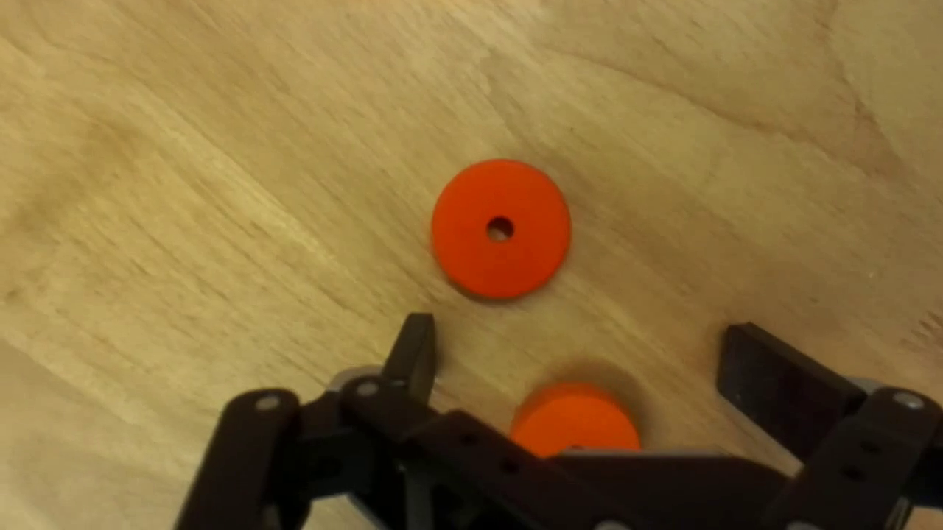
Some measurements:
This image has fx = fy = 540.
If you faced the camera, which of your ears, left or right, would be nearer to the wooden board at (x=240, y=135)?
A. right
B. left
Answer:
A. right
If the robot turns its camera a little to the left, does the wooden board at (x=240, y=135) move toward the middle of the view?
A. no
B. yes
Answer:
B. yes
